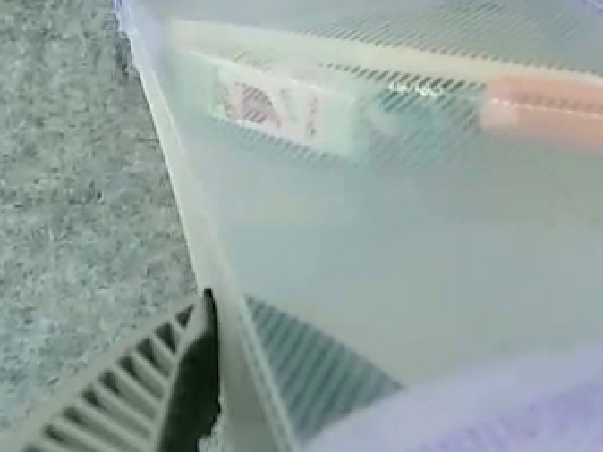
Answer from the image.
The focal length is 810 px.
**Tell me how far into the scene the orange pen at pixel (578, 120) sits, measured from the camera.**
around 21.1 centimeters

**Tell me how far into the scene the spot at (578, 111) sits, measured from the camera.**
around 21.1 centimeters

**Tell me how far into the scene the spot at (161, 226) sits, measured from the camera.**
around 25.0 centimeters

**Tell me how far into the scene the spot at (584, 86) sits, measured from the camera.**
around 21.5 centimeters

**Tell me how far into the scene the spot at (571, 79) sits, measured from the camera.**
around 21.6 centimeters

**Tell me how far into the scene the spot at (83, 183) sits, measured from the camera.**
around 24.6 centimeters

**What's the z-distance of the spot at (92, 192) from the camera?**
around 24.6 centimeters

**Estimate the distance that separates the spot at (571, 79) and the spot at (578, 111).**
around 1.0 centimeters

